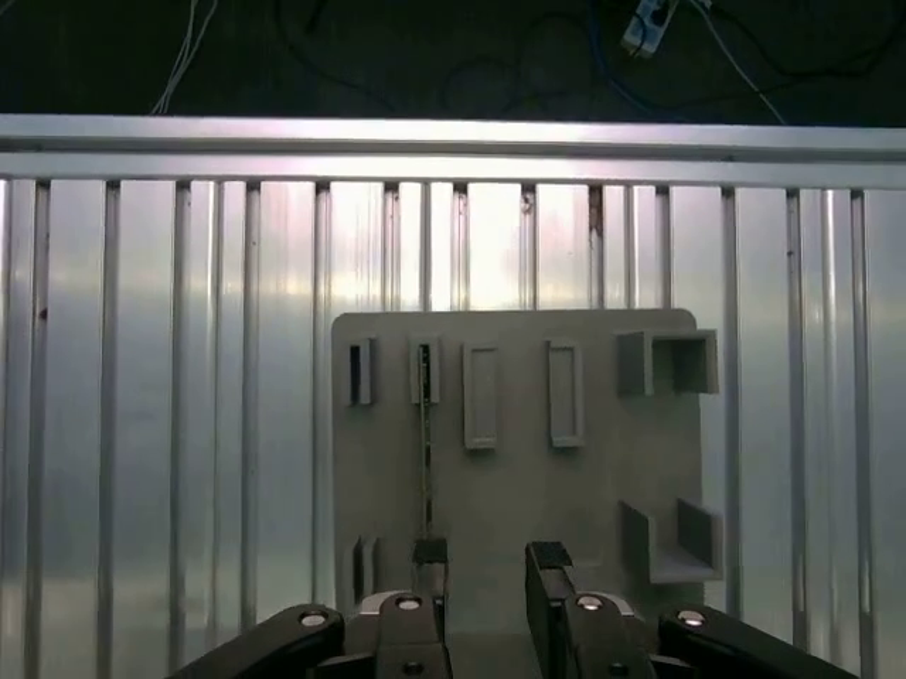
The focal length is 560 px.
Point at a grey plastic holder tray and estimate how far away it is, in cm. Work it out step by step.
Location: (568, 439)
Opposite edges: (335, 479), (700, 473)
Apparent size = √((700 − 335)² + (479 − 473)²) = 365 px
Actual size ≈ 20.5 cm
Distance from the camera = focal length × actual size / apparent size = 560 × 20.5 / 365 = 31.5 cm
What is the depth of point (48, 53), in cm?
117.5
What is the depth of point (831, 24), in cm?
122.7
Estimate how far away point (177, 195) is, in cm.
32.3
